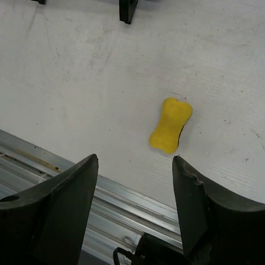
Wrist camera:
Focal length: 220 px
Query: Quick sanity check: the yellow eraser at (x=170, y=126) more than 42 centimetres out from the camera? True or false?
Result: false
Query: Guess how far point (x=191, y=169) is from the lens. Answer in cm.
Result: around 11.2 centimetres
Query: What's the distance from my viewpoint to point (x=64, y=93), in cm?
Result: around 34.9 centimetres
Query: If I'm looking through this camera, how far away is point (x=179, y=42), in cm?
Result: around 29.2 centimetres
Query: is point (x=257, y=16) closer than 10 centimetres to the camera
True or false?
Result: false
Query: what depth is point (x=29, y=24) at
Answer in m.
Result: around 0.357 metres
